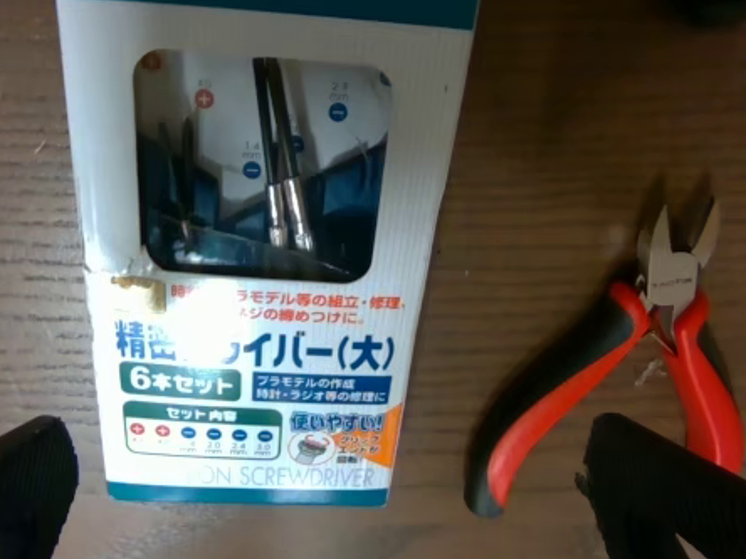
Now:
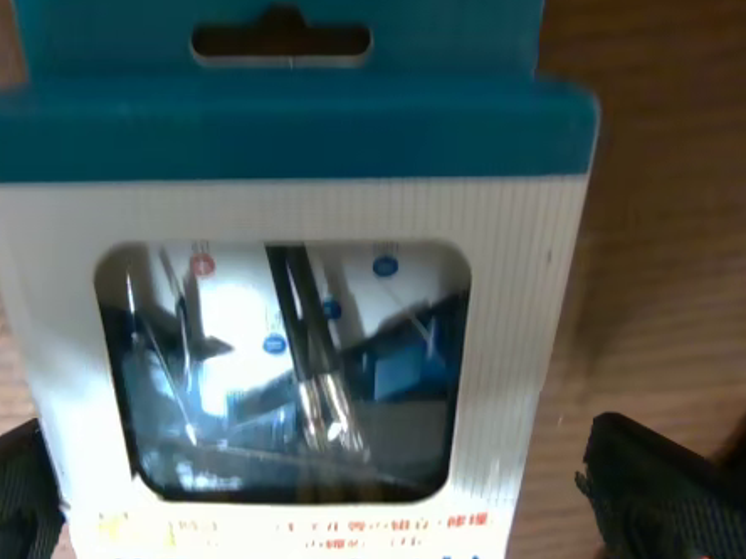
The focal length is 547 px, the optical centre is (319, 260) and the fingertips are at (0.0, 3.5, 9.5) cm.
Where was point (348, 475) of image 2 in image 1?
[298, 261]
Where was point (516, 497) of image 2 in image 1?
[421, 289]
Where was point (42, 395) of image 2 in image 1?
[82, 174]
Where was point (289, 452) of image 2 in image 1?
[257, 239]
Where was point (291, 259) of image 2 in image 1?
[271, 79]
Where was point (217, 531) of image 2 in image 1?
[199, 296]
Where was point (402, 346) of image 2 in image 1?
[345, 176]
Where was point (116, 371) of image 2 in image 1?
[140, 159]
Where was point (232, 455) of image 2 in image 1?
[215, 237]
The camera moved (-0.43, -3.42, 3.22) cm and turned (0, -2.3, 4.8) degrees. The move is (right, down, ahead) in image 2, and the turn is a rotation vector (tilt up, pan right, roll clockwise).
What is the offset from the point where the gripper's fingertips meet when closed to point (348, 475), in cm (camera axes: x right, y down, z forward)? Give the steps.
Same point in image 1: (298, 261)
Lens distortion: small
With the camera's turn undone = (298, 261) rotated by (0, 2.3, -4.8) degrees = (320, 262)
Shift in y = 262 − 475 = -213 px
Pixels from centre = 262 − 260 = 2 px
Depth = (focal length × move down − pixels from centre × move ahead) ÷ shift = (547 × (-3.42) − 2 × 3.22) ÷ (-213) = (-1870.74 − 6.44) ÷ (-213) = -1877.18 ÷ (-213) = 8.8 cm
Right of the camera = (x − centre x) × depth ÷ focal length = (348 − 319) × 8.8 ÷ 547 = 0.5 cm
Down from the camera = (y − centre y) × depth ÷ focal length = (475 − 260) × 8.8 ÷ 547 = 3.5 cm
From the fingertips = (right, down, depth) − fingertips = (0.5, 3.5, 8.8) − (0.0, 3.5, 9.5) = (0.5, 0.0, -0.7) cm
If I closed now, would that point be between the fingertips? yes
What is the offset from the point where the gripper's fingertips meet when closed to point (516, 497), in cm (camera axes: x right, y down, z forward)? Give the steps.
Same point in image 1: (421, 289)
Lens distortion: small
With the camera's turn undone = (421, 289) rotated by (0, 2.3, -4.8) degrees = (446, 280)
Shift in y = 280 − 497 = -217 px
Pixels from centre = 280 − 260 = 20 px
Depth = (focal length × move down − pixels from centre × move ahead) ÷ shift = (547 × (-3.42) − 20 × 3.22) ÷ (-217) = (-1870.74 − 64.4) ÷ (-217) = -1935.14 ÷ (-217) = 8.9 cm
Right of the camera = (x − centre x) × depth ÷ focal length = (516 − 319) × 8.9 ÷ 547 = 3.2 cm
Down from the camera = (y − centre y) × depth ÷ focal length = (497 − 260) × 8.9 ÷ 547 = 3.9 cm
From the fingertips = (right, down, depth) − fingertips = (3.2, 3.9, 8.9) − (0.0, 3.5, 9.5) = (3.2, 0.4, -0.6) cm
If I closed now, would that point be between the fingertips? maybe
